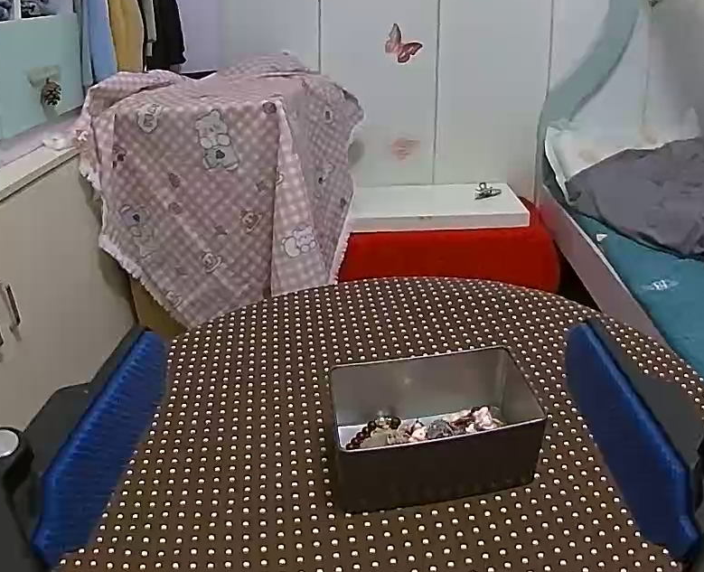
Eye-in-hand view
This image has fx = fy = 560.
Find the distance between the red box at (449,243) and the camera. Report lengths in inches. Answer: Close to 64.4 inches.
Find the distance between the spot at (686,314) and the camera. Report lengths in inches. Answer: Close to 40.4 inches.
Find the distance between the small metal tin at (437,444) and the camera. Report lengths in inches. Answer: Close to 13.5 inches.
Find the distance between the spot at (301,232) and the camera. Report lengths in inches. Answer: Close to 45.6 inches.
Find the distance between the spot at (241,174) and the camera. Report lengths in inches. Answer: Close to 45.5 inches.
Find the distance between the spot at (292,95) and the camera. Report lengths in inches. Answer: Close to 46.5 inches.
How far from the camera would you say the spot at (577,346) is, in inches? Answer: 4.3 inches, roughly.
